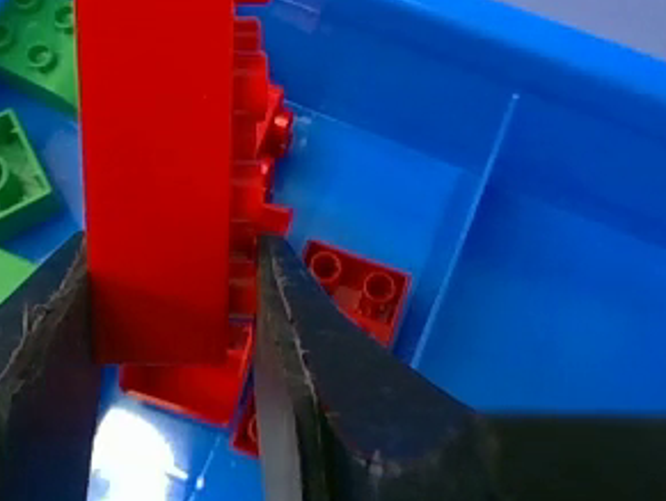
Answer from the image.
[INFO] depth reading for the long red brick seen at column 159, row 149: 11 cm
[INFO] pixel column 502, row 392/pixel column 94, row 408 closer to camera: Pixel column 94, row 408
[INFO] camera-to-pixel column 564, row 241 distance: 30 cm
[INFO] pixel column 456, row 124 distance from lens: 27 cm
